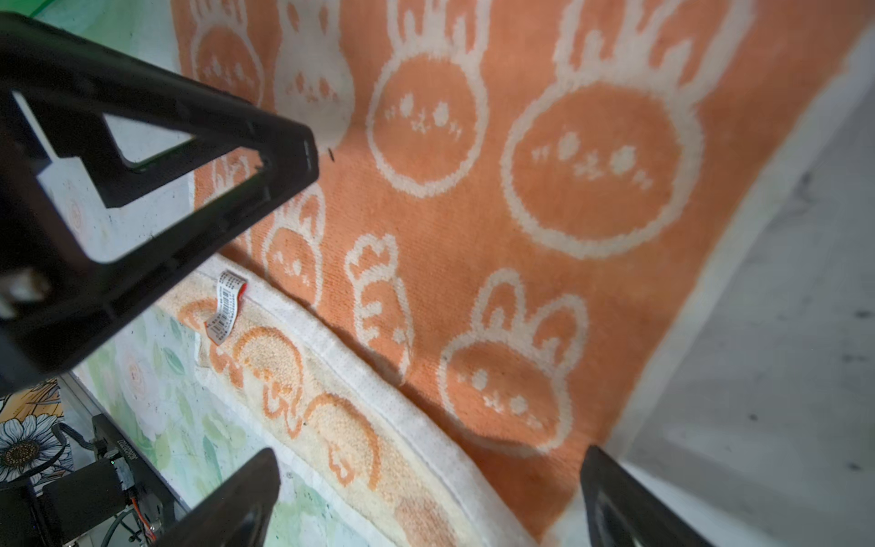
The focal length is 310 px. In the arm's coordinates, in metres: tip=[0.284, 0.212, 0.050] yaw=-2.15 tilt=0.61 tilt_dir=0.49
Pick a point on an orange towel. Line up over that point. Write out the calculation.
Orange towel: at (568, 227)
Going straight down, the gripper lands at: (467, 413)
Gap right in the picture ~ 0.031 m
Gap up in the picture ~ 0.068 m
Picture right, in the arm's axes = (cos(yaw), sin(yaw)) = (cos(-2.15), sin(-2.15)) = (-0.547, -0.837)
Picture up, in the arm's axes = (-sin(yaw), cos(yaw)) = (0.837, -0.547)
Move = gap right * picture right + gap up * picture up = 0.031 * (-0.547, -0.837) + 0.068 * (0.837, -0.547) = (0.040, -0.063) m
Goal = tip + move = (0.284, 0.212) + (0.040, -0.063) = (0.324, 0.149) m
Distance to move = sqrt(0.040**2 + (-0.063)**2) = 0.075 m
Lined up before the move (within 0.02 m)? 0.075 >= 0.02, so no
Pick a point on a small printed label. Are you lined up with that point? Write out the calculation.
Small printed label: at (224, 308)
Going straight down, the gripper lands at: (467, 413)
Gap right in the picture ~ -0.145 m
Gap up in the picture ~ 0.025 m
Picture right, in the arm's axes = (cos(yaw), sin(yaw)) = (cos(-2.15), sin(-2.15)) = (-0.547, -0.837)
Picture up, in the arm's axes = (-sin(yaw), cos(yaw)) = (0.837, -0.547)
Move = gap right * picture right + gap up * picture up = -0.145 * (-0.547, -0.837) + 0.025 * (0.837, -0.547) = (0.100, 0.108) m
Goal = tip + move = (0.284, 0.212) + (0.100, 0.108) = (0.384, 0.320) m
Distance to move = sqrt(0.100**2 + 0.108**2) = 0.147 m
Lined up (within 0.02 m)? 0.147 >= 0.02, so no
